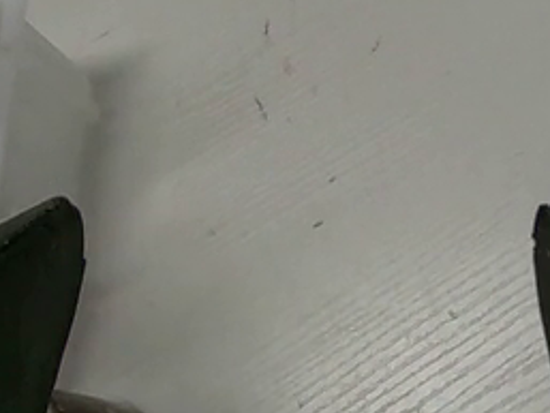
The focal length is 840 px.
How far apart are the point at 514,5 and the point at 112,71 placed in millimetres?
212

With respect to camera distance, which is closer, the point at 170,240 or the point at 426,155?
the point at 426,155

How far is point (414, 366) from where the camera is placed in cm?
34.5

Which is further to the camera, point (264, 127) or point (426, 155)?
point (264, 127)

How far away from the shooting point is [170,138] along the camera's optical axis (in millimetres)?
425

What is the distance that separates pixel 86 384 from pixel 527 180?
217mm

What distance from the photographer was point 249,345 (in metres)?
0.37

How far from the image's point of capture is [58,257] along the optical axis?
14.2 cm

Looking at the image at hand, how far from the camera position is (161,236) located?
1.338 ft

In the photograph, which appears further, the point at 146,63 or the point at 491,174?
the point at 146,63

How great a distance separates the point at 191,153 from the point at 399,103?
4.16 inches

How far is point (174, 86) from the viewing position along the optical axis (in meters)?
0.43

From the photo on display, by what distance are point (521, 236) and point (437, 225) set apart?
3.6 centimetres

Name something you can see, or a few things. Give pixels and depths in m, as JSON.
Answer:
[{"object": "tray wall", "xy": [13, 63], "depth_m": 0.374}]

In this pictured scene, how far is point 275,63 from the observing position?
0.42m

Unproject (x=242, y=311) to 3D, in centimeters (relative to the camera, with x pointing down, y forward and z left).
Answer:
(4.6, 38.0, 1.4)

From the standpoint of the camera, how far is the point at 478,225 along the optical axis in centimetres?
35.5

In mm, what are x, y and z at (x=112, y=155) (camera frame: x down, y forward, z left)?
(-27, 434, 82)
